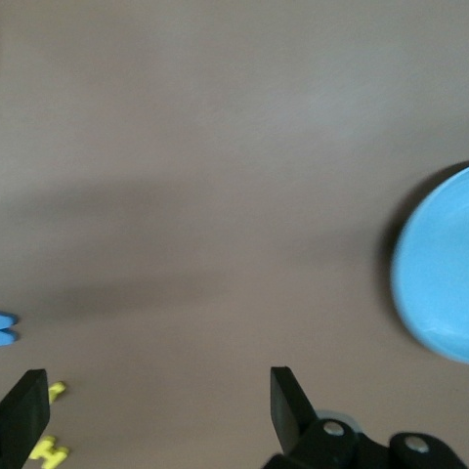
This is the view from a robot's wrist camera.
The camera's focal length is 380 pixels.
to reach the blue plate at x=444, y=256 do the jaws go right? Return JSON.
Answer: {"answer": true}
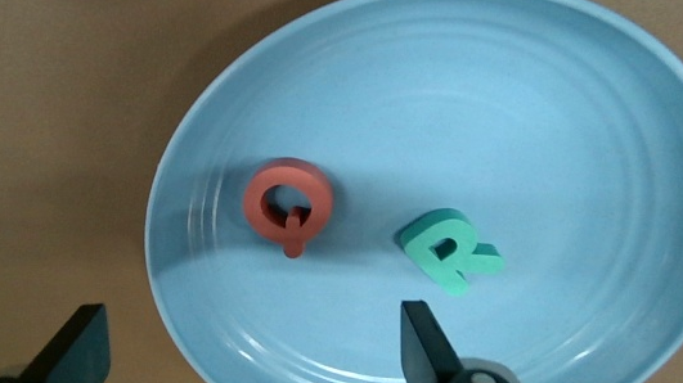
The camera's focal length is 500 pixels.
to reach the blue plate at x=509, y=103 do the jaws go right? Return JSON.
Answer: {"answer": true}
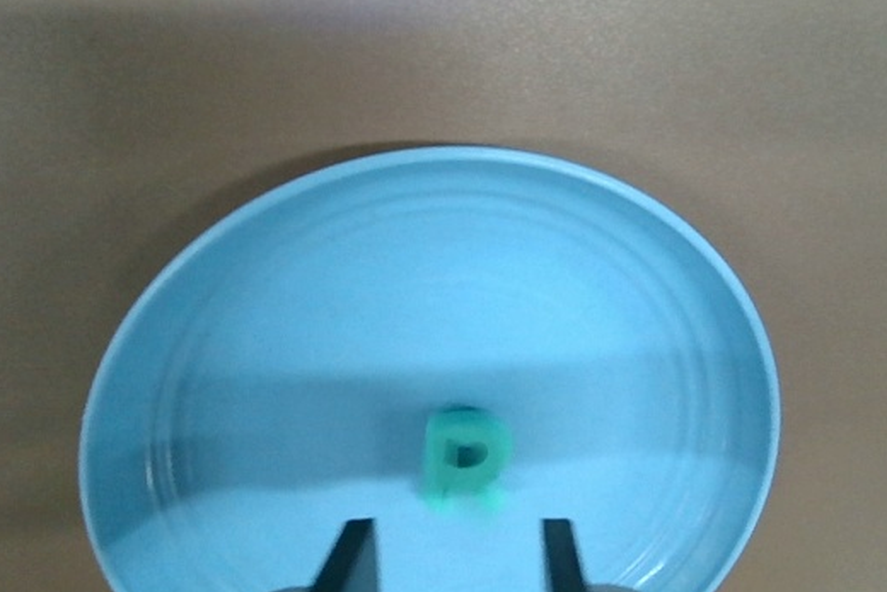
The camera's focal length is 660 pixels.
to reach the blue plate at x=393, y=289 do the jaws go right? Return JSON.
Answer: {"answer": false}
